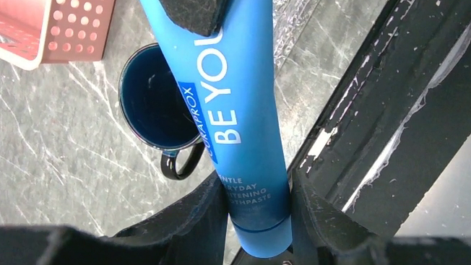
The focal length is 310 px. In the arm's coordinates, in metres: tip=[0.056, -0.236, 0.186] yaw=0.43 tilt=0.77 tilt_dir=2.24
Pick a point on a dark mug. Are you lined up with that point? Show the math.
Dark mug: at (153, 107)
Where the gripper would land, going straight down: (262, 174)
Error right in the picture ≈ -0.143 m
Error up in the picture ≈ 0.025 m
Picture right, in the arm's axes = (cos(yaw), sin(yaw)) = (cos(0.43), sin(0.43)) = (0.909, 0.417)
Picture up, in the arm's axes = (-sin(yaw), cos(yaw)) = (-0.417, 0.909)
Move = error right × picture right + error up × picture up = -0.143 × (0.909, 0.417) + 0.025 × (-0.417, 0.909) = (-0.140, -0.037) m
New position = tip + move = (0.056, -0.236) + (-0.140, -0.037) = (-0.084, -0.273) m
Distance to move = √((-0.140)² + (-0.037)²) = 0.145 m
Lined up (within 0.02 m)? 0.145 ≥ 0.02, so no
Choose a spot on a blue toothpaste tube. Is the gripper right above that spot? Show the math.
Blue toothpaste tube: at (221, 63)
Where the gripper would land, going straight down: (262, 174)
Error right in the picture ≈ 0.002 m
Error up in the picture ≈ 0.047 m
Picture right, in the arm's axes = (cos(yaw), sin(yaw)) = (cos(0.43), sin(0.43)) = (0.909, 0.417)
Picture up, in the arm's axes = (-sin(yaw), cos(yaw)) = (-0.417, 0.909)
Move = error right × picture right + error up × picture up = 0.002 × (0.909, 0.417) + 0.047 × (-0.417, 0.909) = (-0.018, 0.044) m
New position = tip + move = (0.056, -0.236) + (-0.018, 0.044) = (0.038, -0.192) m
Distance to move = √((-0.018)² + 0.044²) = 0.048 m
Lined up (within 0.02 m)? 0.048 ≥ 0.02, so no
